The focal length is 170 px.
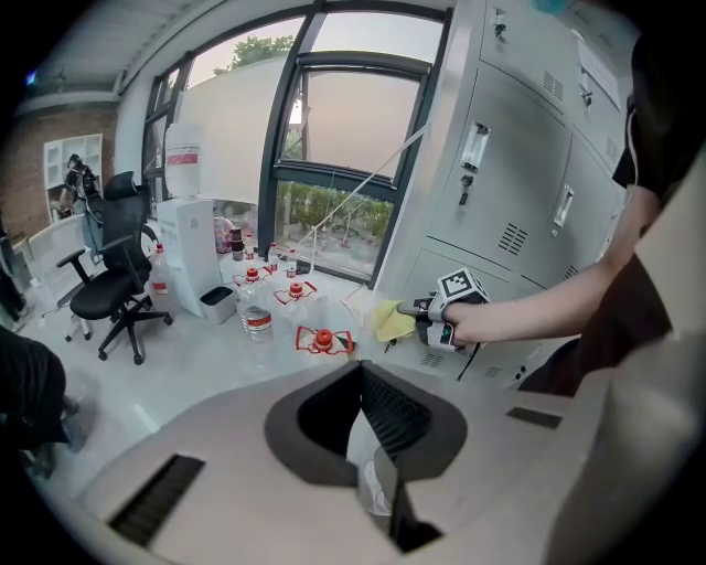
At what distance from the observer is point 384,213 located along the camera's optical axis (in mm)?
1054

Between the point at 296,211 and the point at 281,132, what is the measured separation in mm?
578

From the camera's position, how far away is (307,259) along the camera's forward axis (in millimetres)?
1283

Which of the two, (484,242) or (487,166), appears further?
(484,242)

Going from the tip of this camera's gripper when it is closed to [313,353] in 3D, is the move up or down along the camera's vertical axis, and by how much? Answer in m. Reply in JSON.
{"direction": "down", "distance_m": 0.226}

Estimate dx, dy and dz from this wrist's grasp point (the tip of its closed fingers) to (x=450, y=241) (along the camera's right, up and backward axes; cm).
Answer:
(20.9, 14.1, -23.3)

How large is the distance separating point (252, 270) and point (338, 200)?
0.71 metres

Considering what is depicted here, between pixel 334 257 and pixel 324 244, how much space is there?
130 mm

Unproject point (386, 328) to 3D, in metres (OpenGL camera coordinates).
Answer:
(0.080, -0.123, -0.406)

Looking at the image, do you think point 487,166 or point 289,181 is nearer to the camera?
point 487,166

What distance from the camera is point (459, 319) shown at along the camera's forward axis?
27.5 centimetres

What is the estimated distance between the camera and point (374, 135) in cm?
86.4

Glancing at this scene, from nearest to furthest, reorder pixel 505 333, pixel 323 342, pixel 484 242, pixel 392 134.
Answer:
1. pixel 505 333
2. pixel 484 242
3. pixel 323 342
4. pixel 392 134

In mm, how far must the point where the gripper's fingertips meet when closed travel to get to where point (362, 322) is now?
825

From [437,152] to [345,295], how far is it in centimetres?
91.8

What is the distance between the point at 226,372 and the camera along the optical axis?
78.5 centimetres

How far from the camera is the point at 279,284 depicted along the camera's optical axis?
99.1 cm

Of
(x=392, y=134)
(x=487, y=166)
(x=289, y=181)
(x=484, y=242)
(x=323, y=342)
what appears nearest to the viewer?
(x=487, y=166)

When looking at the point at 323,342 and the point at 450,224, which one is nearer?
the point at 450,224

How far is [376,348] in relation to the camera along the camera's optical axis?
0.54 meters

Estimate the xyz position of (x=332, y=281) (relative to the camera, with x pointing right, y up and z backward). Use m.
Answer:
(-0.159, -0.017, -1.190)

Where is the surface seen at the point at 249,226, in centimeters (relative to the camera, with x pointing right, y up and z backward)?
(-97.4, 49.3, -136.4)

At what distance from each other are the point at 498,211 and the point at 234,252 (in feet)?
4.91

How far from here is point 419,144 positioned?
0.74 metres

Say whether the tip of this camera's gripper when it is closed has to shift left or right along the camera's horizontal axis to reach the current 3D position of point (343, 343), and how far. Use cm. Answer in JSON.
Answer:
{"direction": "left", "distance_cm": 5.6}

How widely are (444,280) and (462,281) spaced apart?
40mm

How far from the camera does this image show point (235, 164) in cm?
104.5
